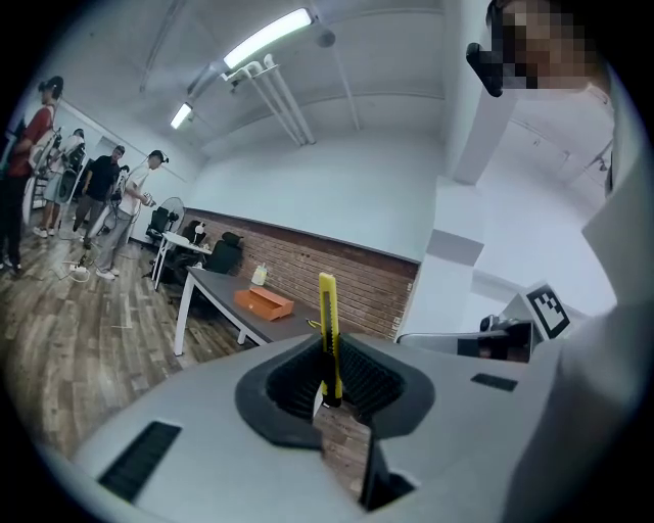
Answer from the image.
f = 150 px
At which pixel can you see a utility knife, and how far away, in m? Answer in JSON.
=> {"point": [327, 338], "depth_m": 0.11}
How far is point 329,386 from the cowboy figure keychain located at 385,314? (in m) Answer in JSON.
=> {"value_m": null}
